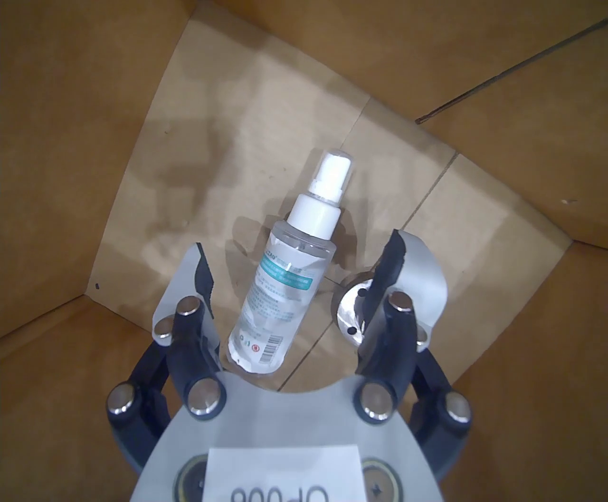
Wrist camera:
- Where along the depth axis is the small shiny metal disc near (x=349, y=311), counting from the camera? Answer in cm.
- roughly 15.6 cm
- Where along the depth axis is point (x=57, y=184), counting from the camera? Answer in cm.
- roughly 10.8 cm
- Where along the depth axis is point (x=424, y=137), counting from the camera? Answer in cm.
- roughly 13.3 cm
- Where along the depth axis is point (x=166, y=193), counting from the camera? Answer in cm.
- roughly 15.0 cm
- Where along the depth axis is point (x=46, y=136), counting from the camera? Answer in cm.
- roughly 9.1 cm
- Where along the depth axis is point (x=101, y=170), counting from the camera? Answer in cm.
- roughly 13.0 cm
